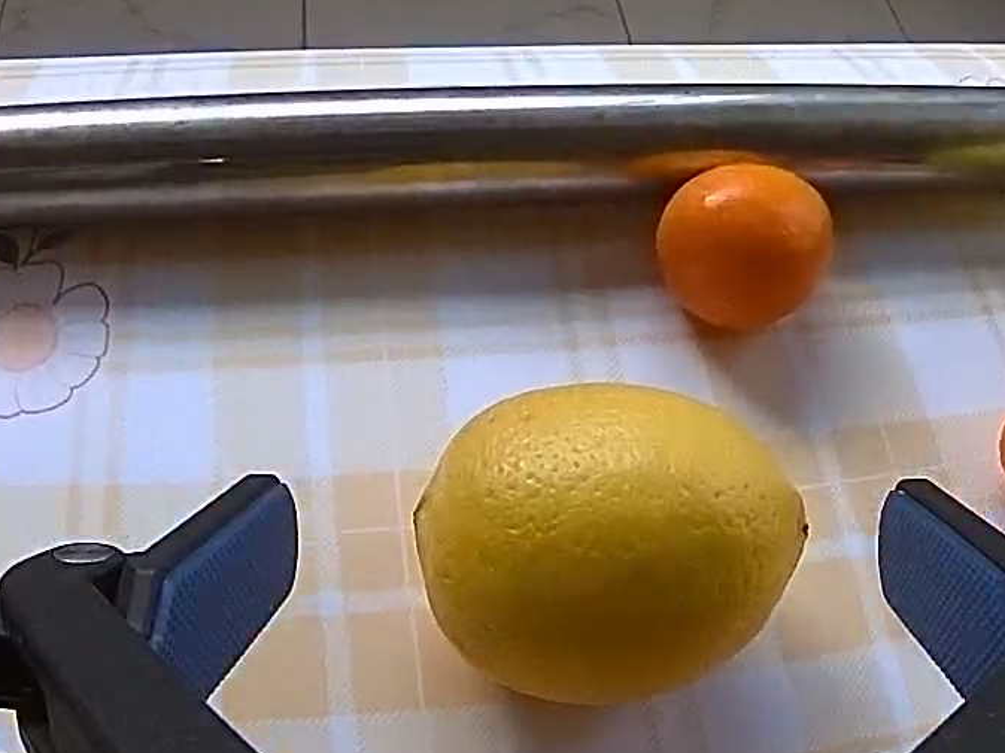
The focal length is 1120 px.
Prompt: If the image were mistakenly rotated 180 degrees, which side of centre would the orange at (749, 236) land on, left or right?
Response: Left.

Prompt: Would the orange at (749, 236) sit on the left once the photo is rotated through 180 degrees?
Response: Yes.

